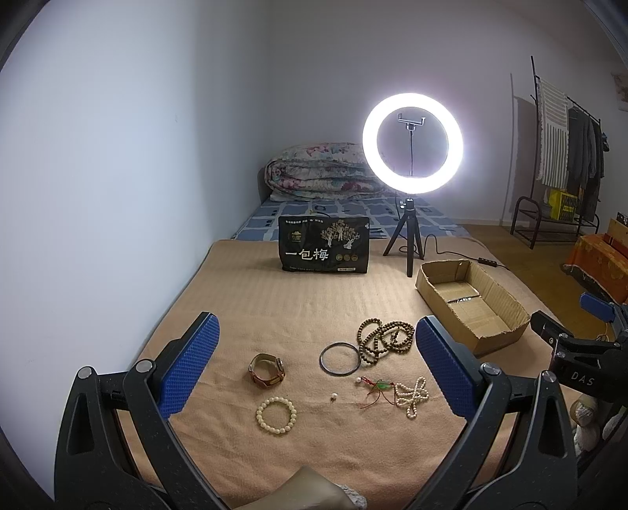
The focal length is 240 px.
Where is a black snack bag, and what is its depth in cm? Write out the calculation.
Location: (324, 245)
Endpoints: (278, 243), (368, 245)
Size in pixels = sqrt((368 - 278)**2 + (245 - 243)**2) = 90 px
Real size ~ 23.3 cm
Distance = focal length * real size / size in pixels = 240 * 23.3 / 90 = 62.1 cm
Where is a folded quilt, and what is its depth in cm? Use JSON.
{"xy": [322, 172], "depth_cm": 130.8}
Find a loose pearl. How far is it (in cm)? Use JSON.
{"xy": [334, 397], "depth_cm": 30.6}
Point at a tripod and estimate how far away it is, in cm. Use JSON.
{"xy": [410, 222], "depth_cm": 60.6}
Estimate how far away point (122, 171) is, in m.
0.331
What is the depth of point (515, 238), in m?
1.594
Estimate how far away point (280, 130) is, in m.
1.599
